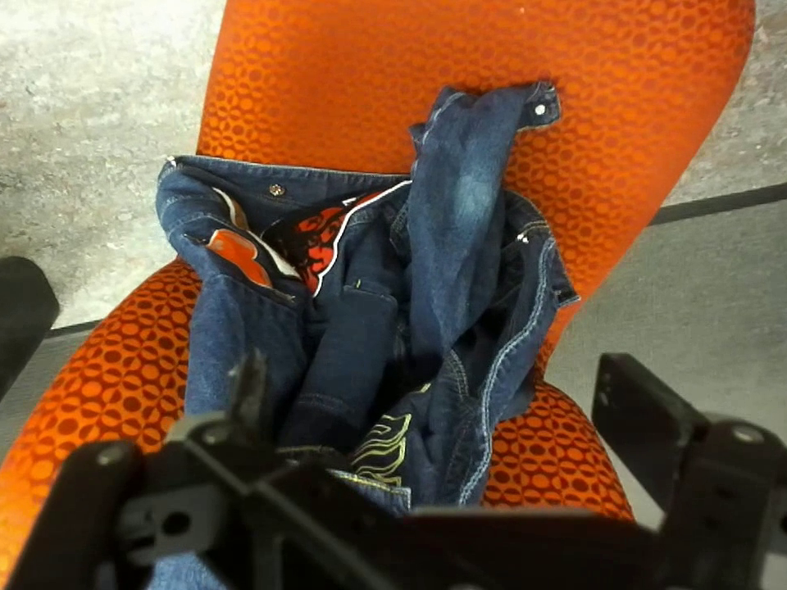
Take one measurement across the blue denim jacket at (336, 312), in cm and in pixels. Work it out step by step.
Real span ≈ 31.0 cm
Edges: (191, 333), (568, 281)
Span in pixels = √((568 − 191)² + (333 − 281)²) = 381 px
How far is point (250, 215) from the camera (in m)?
0.638
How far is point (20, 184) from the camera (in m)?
1.373
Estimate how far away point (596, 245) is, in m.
0.650
